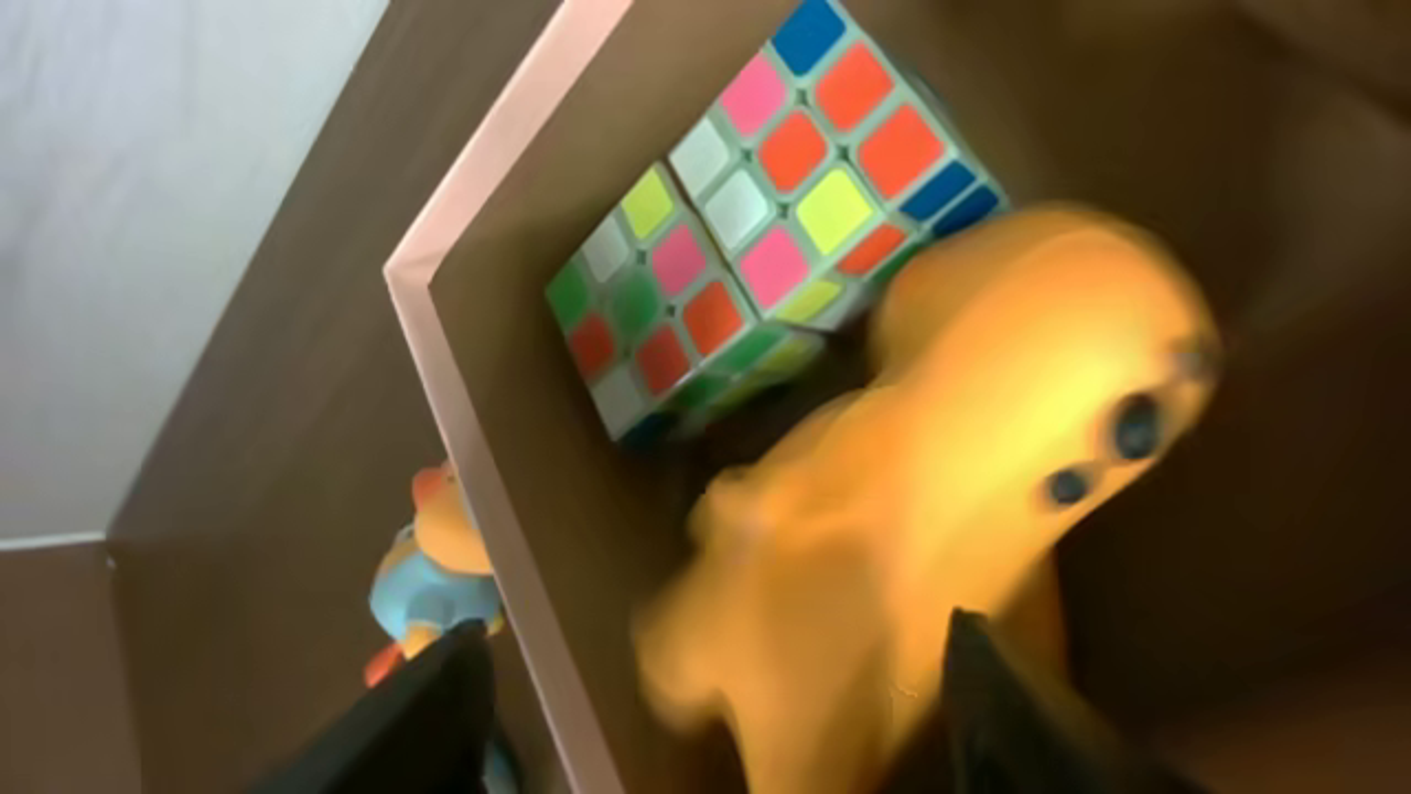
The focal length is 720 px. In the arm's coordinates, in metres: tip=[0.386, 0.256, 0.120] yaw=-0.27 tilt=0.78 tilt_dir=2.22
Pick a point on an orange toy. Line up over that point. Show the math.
Orange toy: pixel (894, 519)
Spot straight below the gripper: (878, 578)
Gap right in the image ≈ 0.002 m
Gap up in the image ≈ 0.011 m
Image right, in the arm's axes = (cos(yaw), sin(yaw)) = (cos(-0.27), sin(-0.27)) = (0.964, -0.267)
Image up, in the arm's axes = (-sin(yaw), cos(yaw)) = (0.267, 0.964)
Move = gap right · image right + gap up · image up = 0.002 · (0.964, -0.267) + 0.011 · (0.267, 0.964) = (0.005, 0.010) m
Target = tip + move = (0.386, 0.256) + (0.005, 0.010) = (0.391, 0.266) m
Length of the move = √(0.005² + 0.010²) = 0.011 m
Already lined up (within 0.02 m)? 0.011 < 0.02, so yes
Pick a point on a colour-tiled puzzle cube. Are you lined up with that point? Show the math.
Colour-tiled puzzle cube: pixel (677, 351)
Spot straight below the gripper: (878, 578)
Gap right in the image ≈ -0.063 m
Gap up in the image ≈ 0.047 m
Image right, in the arm's axes = (cos(yaw), sin(yaw)) = (cos(-0.27), sin(-0.27)) = (0.964, -0.267)
Image up, in the arm's axes = (-sin(yaw), cos(yaw)) = (0.267, 0.964)
Move = gap right · image right + gap up · image up = -0.063 · (0.964, -0.267) + 0.047 · (0.267, 0.964) = (-0.048, 0.062) m
Target = tip + move = (0.386, 0.256) + (-0.048, 0.062) = (0.338, 0.318) m
Length of the move = √((-0.048)² + 0.062²) = 0.078 m
Lined up (within 0.02 m)? 0.078 ≥ 0.02, so no
